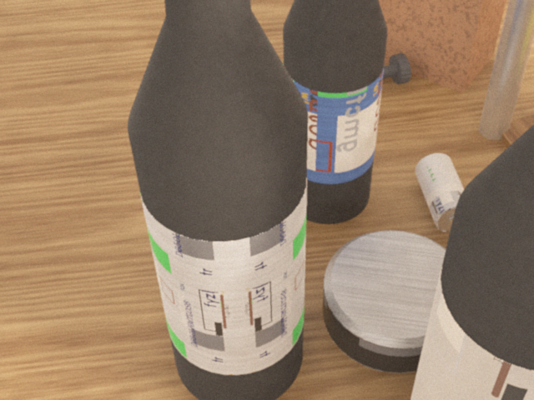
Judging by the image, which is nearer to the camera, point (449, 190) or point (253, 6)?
point (449, 190)

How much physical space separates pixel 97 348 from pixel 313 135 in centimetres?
18.3

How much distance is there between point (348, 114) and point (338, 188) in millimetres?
63

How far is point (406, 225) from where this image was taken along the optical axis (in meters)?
0.533

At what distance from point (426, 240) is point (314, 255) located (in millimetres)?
77

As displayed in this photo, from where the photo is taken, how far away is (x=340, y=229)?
532mm

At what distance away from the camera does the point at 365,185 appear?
1.721 ft

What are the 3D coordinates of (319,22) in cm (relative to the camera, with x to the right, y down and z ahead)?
(2.9, -9.6, 42.6)

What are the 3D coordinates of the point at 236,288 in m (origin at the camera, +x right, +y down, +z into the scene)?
(-0.014, 0.040, 0.358)

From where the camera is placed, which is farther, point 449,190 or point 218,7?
point 449,190

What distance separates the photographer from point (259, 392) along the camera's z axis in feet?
1.421

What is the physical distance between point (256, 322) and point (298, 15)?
171 mm

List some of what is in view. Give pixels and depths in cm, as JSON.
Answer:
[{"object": "can", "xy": [382, 298], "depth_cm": 45.1}]

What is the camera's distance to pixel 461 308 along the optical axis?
295mm

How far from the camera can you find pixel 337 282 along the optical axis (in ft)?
1.505

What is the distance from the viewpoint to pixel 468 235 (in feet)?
0.916

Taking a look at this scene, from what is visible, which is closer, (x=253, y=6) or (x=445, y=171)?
(x=445, y=171)

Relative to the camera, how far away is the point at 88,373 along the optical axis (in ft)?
1.515
